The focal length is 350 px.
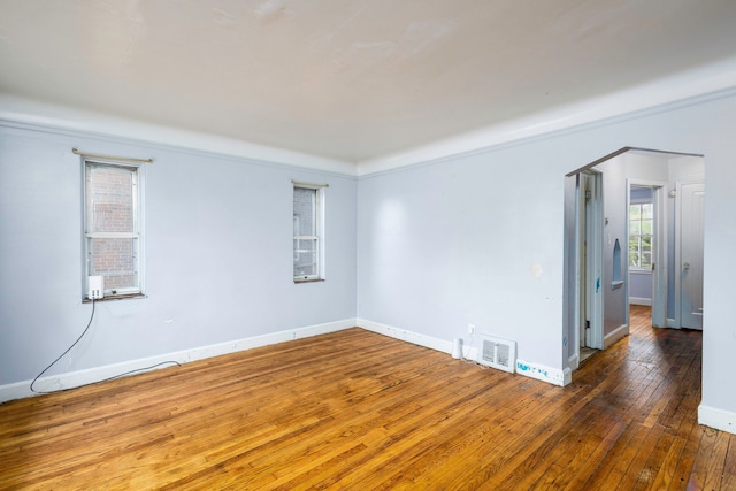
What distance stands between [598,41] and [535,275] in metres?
2.02

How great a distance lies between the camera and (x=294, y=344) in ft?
14.9

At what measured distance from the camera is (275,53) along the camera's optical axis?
2211 mm

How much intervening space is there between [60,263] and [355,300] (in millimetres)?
3561

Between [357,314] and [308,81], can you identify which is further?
[357,314]

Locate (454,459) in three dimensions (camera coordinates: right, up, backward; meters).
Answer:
(0.54, -1.33, -2.16)

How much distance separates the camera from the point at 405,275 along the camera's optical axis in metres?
4.73

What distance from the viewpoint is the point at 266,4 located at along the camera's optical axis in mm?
1743

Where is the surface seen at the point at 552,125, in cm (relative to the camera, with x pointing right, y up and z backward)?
(170, 110, -319)

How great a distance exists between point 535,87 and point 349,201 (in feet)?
10.3

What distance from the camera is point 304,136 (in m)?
4.03

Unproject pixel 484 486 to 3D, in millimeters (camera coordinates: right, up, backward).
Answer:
(646, -1336, -1917)

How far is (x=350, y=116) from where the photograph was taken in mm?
3375

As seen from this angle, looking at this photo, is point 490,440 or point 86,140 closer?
point 490,440

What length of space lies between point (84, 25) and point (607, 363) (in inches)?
207

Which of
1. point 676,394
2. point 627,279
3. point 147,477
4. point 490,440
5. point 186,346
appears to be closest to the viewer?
point 147,477

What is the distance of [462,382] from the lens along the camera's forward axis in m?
3.33

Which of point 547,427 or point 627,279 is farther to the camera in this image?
point 627,279

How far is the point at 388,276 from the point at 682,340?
3982mm

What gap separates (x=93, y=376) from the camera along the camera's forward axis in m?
3.32

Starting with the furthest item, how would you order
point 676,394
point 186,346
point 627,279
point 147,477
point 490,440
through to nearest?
point 627,279, point 186,346, point 676,394, point 490,440, point 147,477

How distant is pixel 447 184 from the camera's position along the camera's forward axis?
4168 mm

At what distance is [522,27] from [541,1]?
208mm
